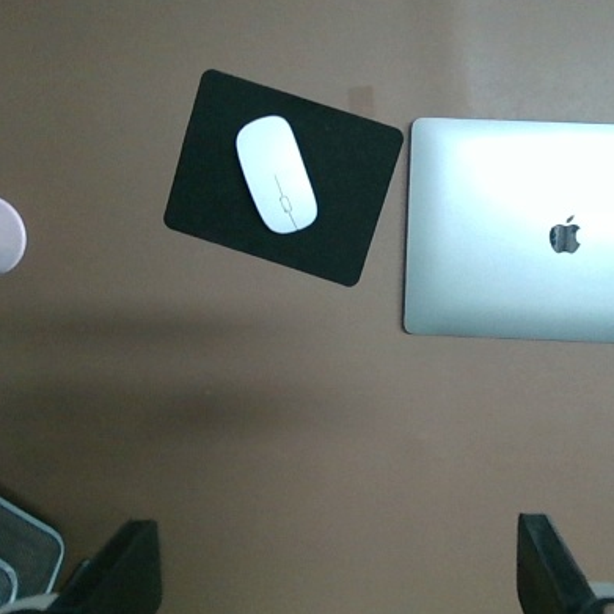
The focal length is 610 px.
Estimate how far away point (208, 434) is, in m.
0.640
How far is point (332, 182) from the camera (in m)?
0.597
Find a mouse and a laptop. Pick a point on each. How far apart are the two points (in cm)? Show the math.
Mouse: pixel (275, 175), depth ≈ 57.8 cm
Laptop: pixel (555, 231), depth ≈ 59.1 cm
Gap in the image plane ≈ 27.4 cm
Depth gap = 59.1 - 57.8 = 1.3 cm
Total distance = √(gap in the image plane² + depth gap²) = √(27.4² + 1.3²) = 27.4 cm
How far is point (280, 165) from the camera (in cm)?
57.7
